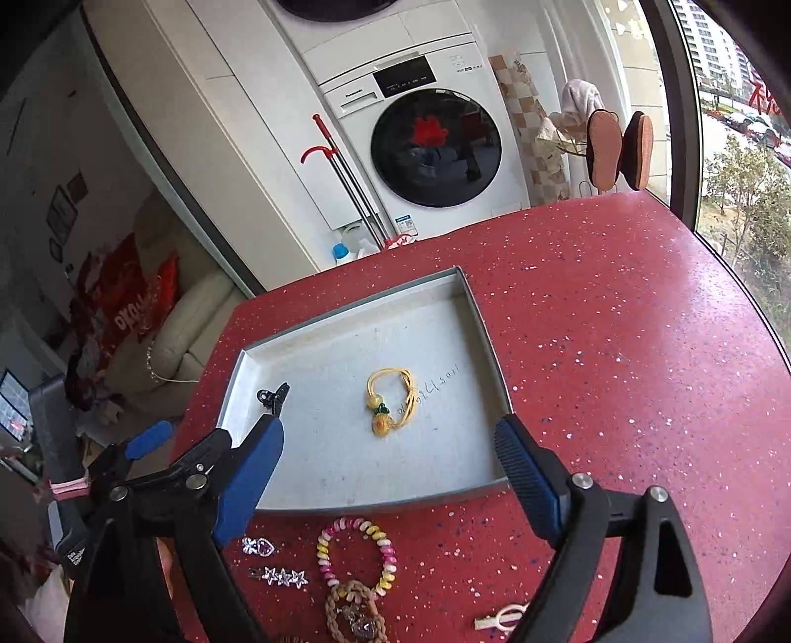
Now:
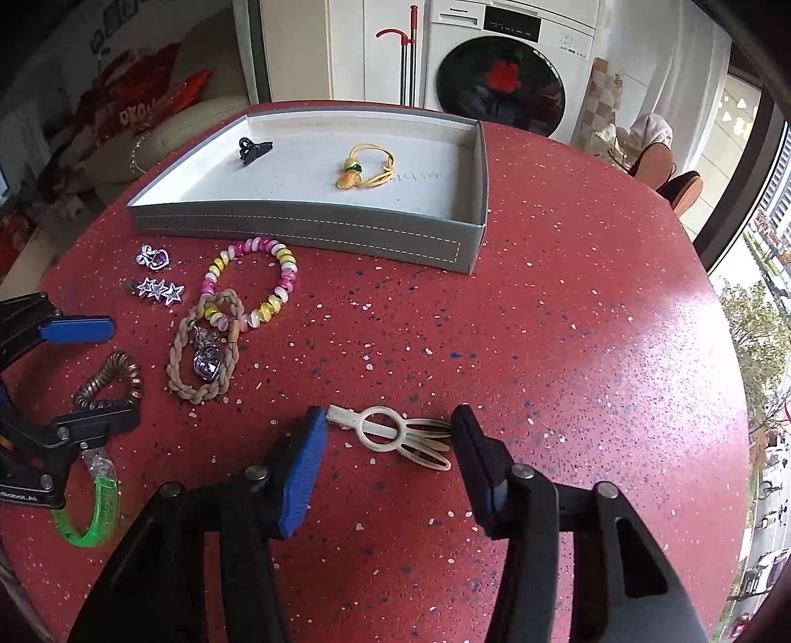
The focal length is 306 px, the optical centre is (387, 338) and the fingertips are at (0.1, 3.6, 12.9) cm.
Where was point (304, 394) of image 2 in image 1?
[441, 625]
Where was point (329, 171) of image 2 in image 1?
[359, 409]
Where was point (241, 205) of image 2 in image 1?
[311, 494]
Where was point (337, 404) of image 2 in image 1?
[475, 618]
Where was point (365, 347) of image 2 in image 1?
[469, 583]
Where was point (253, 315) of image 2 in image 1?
[378, 589]
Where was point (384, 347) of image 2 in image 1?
[482, 577]
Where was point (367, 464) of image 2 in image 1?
out of view
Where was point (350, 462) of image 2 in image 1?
out of view
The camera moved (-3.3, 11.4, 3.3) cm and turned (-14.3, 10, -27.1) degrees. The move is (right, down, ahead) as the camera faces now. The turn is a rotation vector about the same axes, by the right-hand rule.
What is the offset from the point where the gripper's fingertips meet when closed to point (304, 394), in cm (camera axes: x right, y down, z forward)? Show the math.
In image 1: (441, 625)
Lens distortion: too large to triangulate
Estimated depth ≈ 13.4 cm
Right of the camera ≈ -3.8 cm
Down from the camera ≈ 2.6 cm
Offset = (right, down, depth) - fingertips = (-3.8, 2.6, 13.4) - (0.1, 3.6, 12.9) = (-3.9, -1.0, 0.5) cm
Between the fingers? maybe
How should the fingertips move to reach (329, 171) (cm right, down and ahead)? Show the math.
In image 1: (359, 409)
Lens distortion: too large to triangulate
Estimated depth ≈ 23.2 cm
Right of the camera ≈ -5.0 cm
Down from the camera ≈ -14.3 cm
Offset = (right, down, depth) - fingertips = (-5.0, -14.3, 23.2) - (0.1, 3.6, 12.9) = (-5.1, -17.9, 10.3) cm
Between the fingers? no
